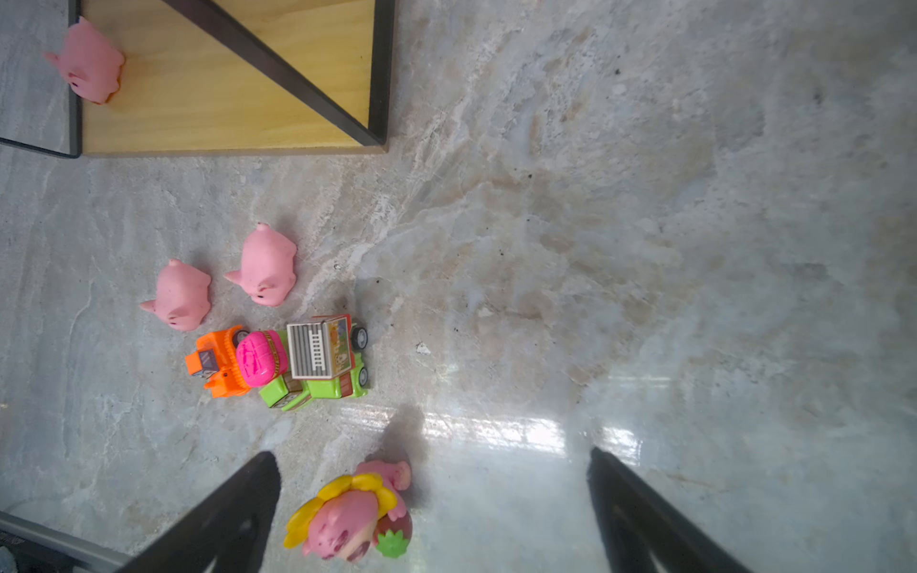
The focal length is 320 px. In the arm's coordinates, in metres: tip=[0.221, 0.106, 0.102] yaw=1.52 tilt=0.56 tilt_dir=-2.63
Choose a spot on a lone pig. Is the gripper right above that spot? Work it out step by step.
Lone pig: at (89, 59)
Spot straight below the gripper: (483, 380)
Error right in the picture ≈ -0.278 m
Error up in the picture ≈ 0.203 m
Picture right, in the arm's axes = (cos(yaw), sin(yaw)) = (cos(1.52), sin(1.52)) = (0.051, 0.999)
Picture up, in the arm's axes = (-sin(yaw), cos(yaw)) = (-0.999, 0.051)
Move = error right × picture right + error up × picture up = -0.278 × (0.051, 0.999) + 0.203 × (-0.999, 0.051) = (-0.217, -0.267) m
New position = tip + move = (0.221, 0.106) + (-0.217, -0.267) = (0.004, -0.161) m
Distance to move = √((-0.217)² + (-0.267)²) = 0.344 m
Lined up (within 0.02 m)? 0.344 ≥ 0.02, so no
